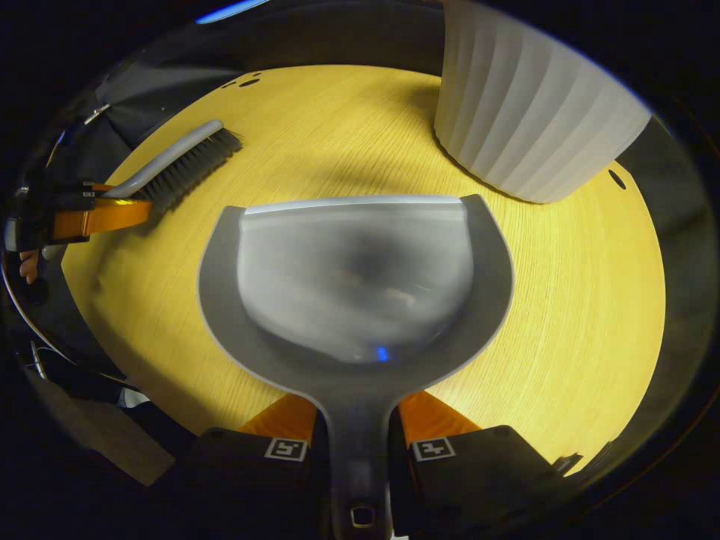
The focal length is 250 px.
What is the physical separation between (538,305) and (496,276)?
0.073 m

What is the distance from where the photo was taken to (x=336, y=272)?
6.42 inches

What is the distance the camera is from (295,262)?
0.542ft

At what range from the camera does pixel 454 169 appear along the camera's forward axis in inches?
7.97

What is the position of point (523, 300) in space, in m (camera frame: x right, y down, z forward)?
(0.131, 0.026, 0.158)

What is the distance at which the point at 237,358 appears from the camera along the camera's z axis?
10.6cm

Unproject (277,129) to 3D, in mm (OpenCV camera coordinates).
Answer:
(-99, -194, 230)

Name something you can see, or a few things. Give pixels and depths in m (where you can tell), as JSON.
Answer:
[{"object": "dustpan", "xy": [353, 285], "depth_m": 0.160}, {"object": "bin", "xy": [533, 120]}]

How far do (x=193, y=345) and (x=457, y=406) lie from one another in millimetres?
209

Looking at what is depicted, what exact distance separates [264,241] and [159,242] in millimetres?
138

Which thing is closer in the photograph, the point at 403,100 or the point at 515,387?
the point at 515,387

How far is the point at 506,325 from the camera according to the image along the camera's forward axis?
15.2cm

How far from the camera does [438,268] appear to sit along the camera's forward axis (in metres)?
0.160

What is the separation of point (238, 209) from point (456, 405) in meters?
0.239

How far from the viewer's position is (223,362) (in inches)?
5.82

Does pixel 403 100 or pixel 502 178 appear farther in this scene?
pixel 403 100

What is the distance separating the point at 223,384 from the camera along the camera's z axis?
142 mm
